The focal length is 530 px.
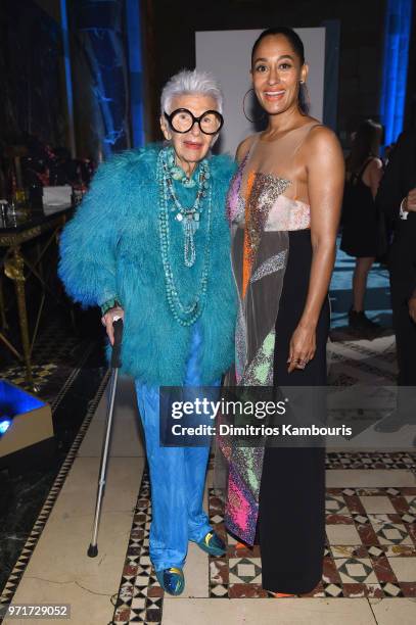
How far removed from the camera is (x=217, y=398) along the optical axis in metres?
2.10

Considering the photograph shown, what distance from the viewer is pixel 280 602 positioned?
1965 mm

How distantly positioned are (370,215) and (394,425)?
254 cm

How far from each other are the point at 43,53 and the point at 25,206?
403 centimetres

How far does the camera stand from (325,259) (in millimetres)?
1616

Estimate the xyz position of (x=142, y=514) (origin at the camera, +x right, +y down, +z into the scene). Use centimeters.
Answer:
(-30, 93, 246)

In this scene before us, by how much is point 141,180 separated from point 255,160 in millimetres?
383

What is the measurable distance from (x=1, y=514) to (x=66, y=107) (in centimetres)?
723

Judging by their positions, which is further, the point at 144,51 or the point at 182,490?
the point at 144,51

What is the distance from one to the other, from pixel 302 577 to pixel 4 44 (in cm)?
585

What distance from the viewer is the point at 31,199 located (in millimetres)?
4852

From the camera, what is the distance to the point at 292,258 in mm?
1714

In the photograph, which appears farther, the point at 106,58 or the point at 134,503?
the point at 106,58

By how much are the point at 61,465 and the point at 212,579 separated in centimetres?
115

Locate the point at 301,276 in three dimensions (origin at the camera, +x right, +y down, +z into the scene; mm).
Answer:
(302, -118, 1730)

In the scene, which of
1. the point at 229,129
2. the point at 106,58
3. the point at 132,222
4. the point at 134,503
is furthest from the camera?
the point at 106,58

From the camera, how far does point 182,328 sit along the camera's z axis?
184 centimetres

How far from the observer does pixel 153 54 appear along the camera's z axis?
10125 mm

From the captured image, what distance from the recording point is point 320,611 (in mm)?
1917

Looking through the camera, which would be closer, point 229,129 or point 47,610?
point 47,610

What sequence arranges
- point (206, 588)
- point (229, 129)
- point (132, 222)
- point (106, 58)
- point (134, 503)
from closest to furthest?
point (132, 222), point (206, 588), point (134, 503), point (229, 129), point (106, 58)

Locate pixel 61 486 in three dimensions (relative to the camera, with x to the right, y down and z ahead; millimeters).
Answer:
(-735, 876, 2680)

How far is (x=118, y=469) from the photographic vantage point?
9.26 feet
